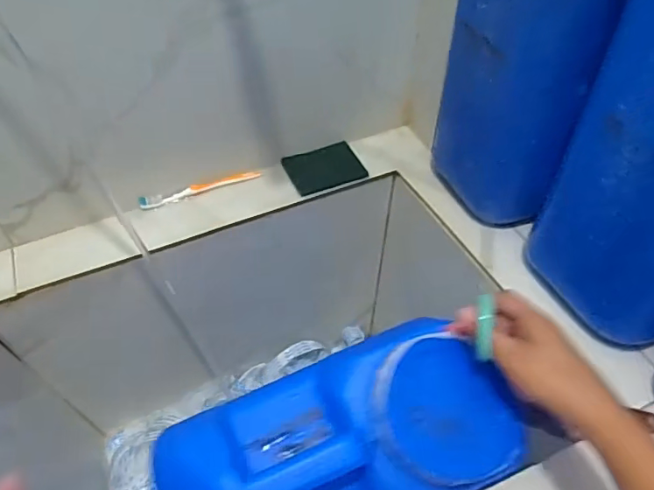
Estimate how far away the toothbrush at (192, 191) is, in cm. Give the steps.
Edge pixels: (138, 205), (261, 175)
Physical size across the line of sight ≈ 17.9 cm
Size in the image = sqrt((261 - 138)^2 + (205 - 175)^2) = 127 px
Focal length ≈ 520 px
Distance from the camera = focal length * physical size / size in the image = 520 * 17.9 / 127 = 73.3 cm
